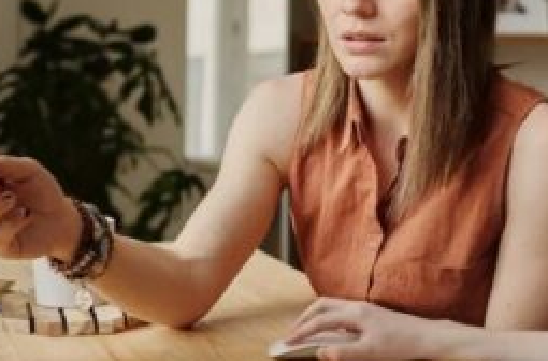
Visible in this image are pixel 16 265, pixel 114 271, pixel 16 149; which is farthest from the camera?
pixel 16 149

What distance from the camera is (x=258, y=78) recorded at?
4645mm

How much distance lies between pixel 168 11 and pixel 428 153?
2.80m

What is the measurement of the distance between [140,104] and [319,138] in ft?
8.07

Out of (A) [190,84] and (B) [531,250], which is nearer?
(B) [531,250]

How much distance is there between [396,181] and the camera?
1.87 meters

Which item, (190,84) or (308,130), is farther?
(190,84)

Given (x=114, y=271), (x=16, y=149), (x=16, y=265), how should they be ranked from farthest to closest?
(x=16, y=149), (x=16, y=265), (x=114, y=271)

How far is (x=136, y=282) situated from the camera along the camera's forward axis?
165 centimetres

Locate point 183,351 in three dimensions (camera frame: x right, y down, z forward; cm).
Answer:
(-9, 18, 157)

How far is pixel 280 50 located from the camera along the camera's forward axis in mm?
4647

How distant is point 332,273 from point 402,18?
0.34m

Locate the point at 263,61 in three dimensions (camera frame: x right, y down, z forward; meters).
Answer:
(-0.03, -0.37, 4.64)

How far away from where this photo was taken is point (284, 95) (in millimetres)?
1959

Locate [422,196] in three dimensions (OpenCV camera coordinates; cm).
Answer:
(18, 2, 183)

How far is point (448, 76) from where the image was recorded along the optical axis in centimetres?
181

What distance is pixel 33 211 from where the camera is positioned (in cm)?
158

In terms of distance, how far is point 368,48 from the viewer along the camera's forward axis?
179cm

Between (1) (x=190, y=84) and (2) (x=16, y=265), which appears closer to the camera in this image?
(2) (x=16, y=265)

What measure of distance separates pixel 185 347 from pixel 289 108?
1.52ft

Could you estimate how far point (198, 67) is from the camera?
15.0ft

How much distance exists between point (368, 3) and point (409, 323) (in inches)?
17.7

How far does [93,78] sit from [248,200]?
254cm
